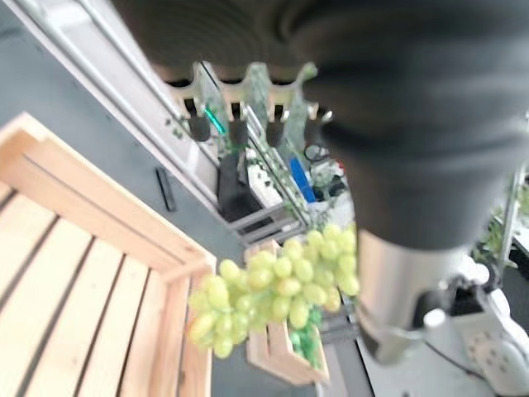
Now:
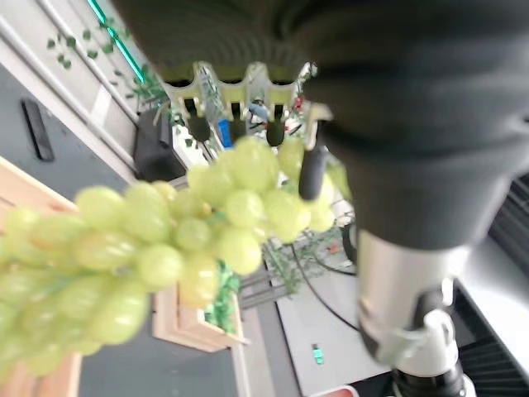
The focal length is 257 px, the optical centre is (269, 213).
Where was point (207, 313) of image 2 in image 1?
[294, 344]
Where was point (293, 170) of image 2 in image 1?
hidden
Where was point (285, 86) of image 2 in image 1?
on the gripper
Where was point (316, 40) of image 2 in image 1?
on the gripper
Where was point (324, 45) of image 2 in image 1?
on the gripper
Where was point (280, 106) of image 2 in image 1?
on the gripper
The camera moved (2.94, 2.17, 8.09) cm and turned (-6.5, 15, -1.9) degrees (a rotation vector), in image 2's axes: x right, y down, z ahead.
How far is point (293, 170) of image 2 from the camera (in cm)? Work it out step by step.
In image 1: hidden, so can't triangulate
Depth by eye ≈ 12.8 cm
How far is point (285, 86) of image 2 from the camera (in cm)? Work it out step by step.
In image 1: it moves with the camera, so can't triangulate
Depth by eye ≈ 11.8 cm
